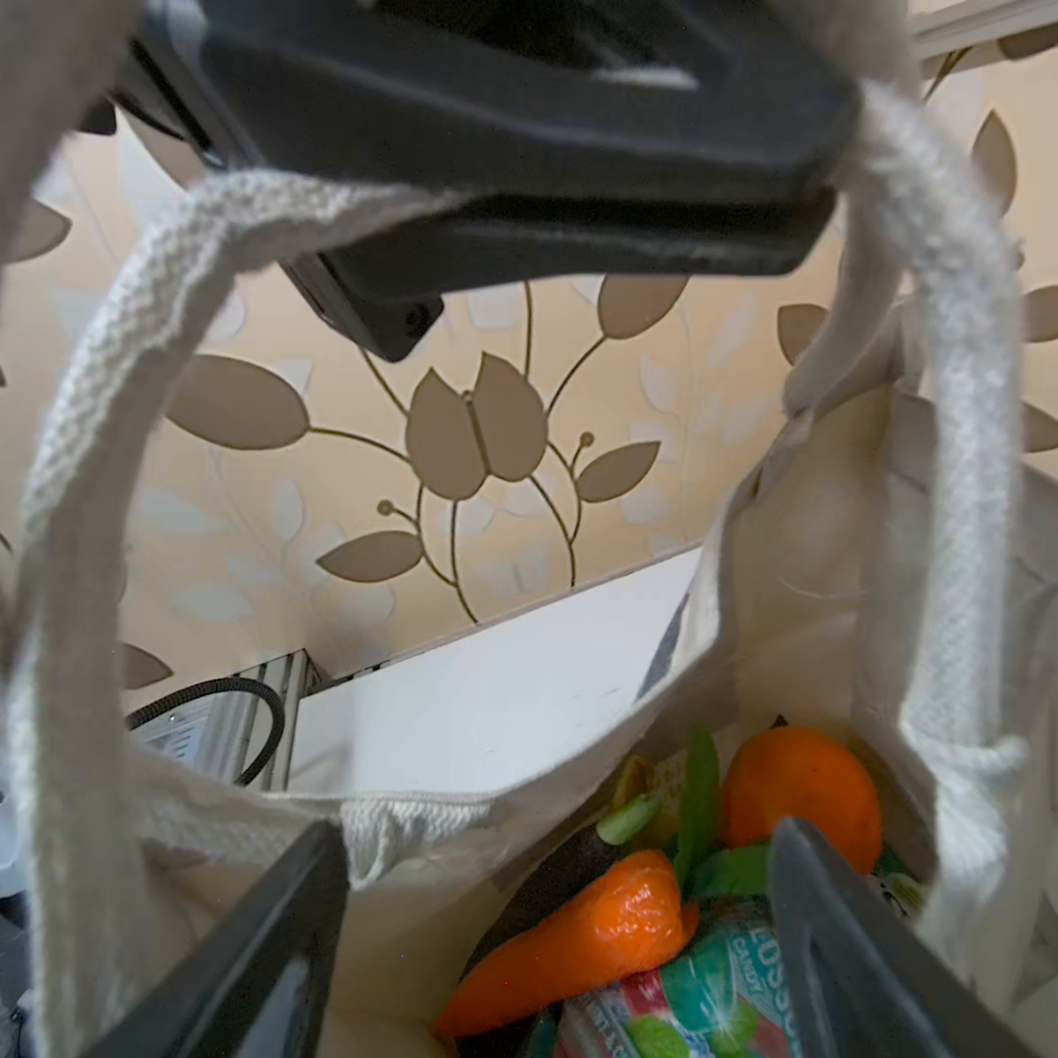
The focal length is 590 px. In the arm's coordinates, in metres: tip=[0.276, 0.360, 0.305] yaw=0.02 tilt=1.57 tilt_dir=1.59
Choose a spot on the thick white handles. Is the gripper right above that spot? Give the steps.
Thick white handles: pixel (76, 512)
Spot straight below the gripper: below the image
Gap right in the image ≈ -0.059 m
Gap up in the image ≈ 0.016 m
Image right, in the arm's axes = (cos(yaw), sin(yaw)) = (cos(0.02), sin(0.02)) = (1.000, 0.020)
Image up, in the arm's axes = (-sin(yaw), cos(yaw)) = (-0.020, 1.000)
Move = gap right · image right + gap up · image up = -0.059 · (1.000, 0.020) + 0.016 · (-0.020, 1.000) = (-0.059, 0.015) m
Goal = tip + move = (0.276, 0.360) + (-0.059, 0.015) = (0.217, 0.375) m
Length of the move = √((-0.059)² + 0.015²) = 0.061 m
Lined up (within 0.02 m)? 0.061 ≥ 0.02, so no
